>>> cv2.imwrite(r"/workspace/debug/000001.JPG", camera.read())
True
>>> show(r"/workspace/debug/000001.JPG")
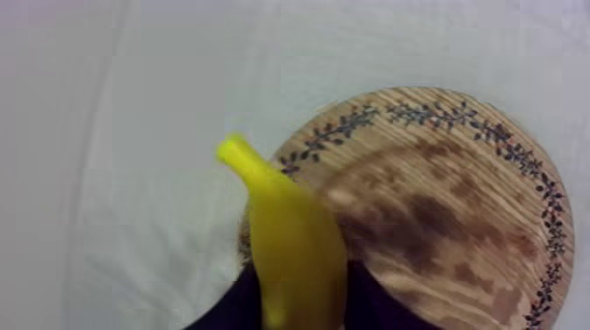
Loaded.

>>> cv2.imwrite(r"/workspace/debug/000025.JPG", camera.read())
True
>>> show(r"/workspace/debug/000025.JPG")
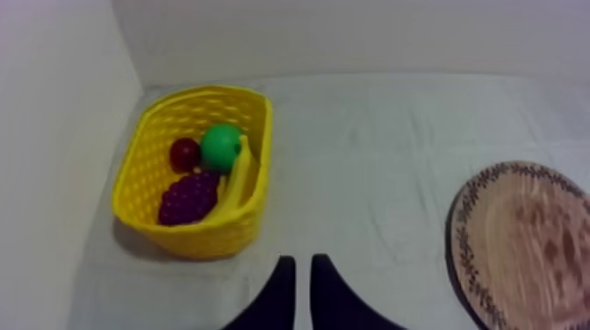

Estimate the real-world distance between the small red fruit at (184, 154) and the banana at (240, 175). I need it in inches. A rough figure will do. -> 4 inches
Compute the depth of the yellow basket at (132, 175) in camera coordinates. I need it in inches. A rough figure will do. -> 16 inches
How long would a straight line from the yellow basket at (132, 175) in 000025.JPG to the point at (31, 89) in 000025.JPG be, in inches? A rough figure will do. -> 7 inches
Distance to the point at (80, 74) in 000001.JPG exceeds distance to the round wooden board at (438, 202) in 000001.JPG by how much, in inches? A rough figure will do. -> 3 inches
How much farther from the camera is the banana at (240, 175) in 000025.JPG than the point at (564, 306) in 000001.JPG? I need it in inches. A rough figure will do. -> 8 inches
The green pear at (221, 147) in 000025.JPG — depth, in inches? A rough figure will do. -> 18 inches
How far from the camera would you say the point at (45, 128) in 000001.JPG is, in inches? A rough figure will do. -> 14 inches
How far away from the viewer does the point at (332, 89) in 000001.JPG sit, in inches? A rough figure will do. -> 13 inches
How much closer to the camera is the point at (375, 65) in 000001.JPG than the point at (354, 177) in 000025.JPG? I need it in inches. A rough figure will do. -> 7 inches
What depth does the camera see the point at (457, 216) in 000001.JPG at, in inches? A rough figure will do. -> 11 inches
